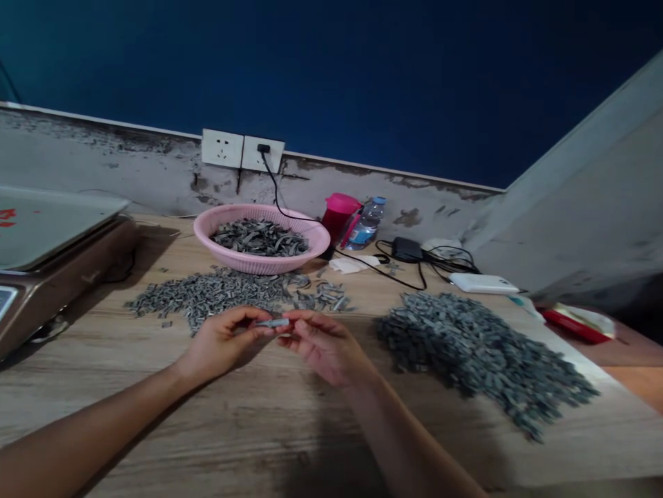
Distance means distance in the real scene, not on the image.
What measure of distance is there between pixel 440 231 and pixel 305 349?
2.299 ft

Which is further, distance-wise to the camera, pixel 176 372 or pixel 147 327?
pixel 147 327

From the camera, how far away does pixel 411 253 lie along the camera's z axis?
0.669 metres

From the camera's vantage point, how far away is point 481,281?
0.667 m

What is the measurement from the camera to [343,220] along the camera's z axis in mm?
620

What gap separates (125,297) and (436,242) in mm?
879

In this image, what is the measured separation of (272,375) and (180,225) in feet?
1.636

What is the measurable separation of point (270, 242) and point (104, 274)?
1.060 ft

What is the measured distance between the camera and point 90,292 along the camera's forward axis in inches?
10.63

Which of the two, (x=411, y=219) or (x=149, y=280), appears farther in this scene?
(x=411, y=219)

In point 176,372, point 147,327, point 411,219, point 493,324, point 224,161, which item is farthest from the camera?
point 411,219

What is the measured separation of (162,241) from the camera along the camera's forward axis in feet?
1.394

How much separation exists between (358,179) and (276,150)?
223 millimetres

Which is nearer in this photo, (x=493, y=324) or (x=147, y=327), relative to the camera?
(x=147, y=327)

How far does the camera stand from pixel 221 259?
399mm

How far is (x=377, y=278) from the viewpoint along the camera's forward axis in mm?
555

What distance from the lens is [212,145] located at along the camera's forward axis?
1.388ft

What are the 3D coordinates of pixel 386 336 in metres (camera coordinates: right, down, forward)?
(0.086, 0.194, 0.395)

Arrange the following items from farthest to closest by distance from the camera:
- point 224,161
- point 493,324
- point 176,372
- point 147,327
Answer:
1. point 493,324
2. point 224,161
3. point 147,327
4. point 176,372

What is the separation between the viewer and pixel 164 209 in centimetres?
51.6

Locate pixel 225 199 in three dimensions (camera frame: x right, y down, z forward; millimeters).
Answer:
(-282, -178, 535)

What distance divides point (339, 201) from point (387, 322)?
1.137ft

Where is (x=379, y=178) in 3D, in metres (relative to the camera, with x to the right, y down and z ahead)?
(0.116, -0.240, 0.590)
